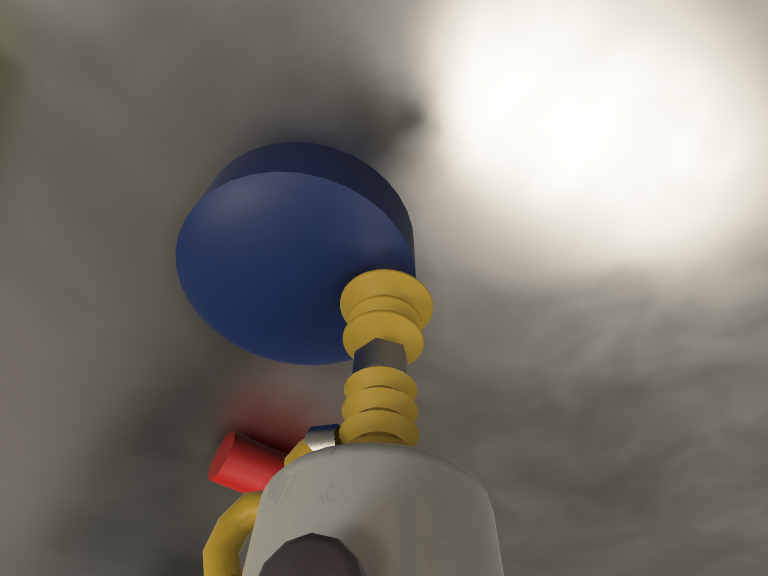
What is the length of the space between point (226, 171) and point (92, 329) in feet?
0.312

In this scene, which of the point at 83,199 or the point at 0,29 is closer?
the point at 0,29

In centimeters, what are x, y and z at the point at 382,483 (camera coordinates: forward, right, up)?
(6.4, 0.0, -2.7)

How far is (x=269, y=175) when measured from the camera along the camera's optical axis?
11.3 cm

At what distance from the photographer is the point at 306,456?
7.1 cm

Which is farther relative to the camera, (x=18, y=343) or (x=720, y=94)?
(x=18, y=343)

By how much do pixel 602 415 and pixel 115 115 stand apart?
0.679ft

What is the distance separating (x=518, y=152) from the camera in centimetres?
12.9

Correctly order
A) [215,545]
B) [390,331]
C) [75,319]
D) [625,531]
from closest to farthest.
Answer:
[215,545]
[390,331]
[75,319]
[625,531]

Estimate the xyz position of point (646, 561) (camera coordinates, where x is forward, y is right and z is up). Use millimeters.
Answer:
(282, 159, -166)

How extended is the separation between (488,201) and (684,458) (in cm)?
17.0

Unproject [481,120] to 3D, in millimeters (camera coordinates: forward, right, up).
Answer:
(124, 26, 45)

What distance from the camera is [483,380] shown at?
0.186 m

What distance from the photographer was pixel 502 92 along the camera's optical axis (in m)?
0.119

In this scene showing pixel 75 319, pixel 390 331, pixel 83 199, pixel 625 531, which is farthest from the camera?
pixel 625 531

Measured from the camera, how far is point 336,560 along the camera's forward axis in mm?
47

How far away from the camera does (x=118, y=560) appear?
0.977ft

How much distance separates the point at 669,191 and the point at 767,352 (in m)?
0.088

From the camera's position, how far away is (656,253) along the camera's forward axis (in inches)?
5.82

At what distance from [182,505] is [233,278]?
189mm

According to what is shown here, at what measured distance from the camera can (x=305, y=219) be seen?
0.114 metres

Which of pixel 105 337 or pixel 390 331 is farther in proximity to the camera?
pixel 105 337
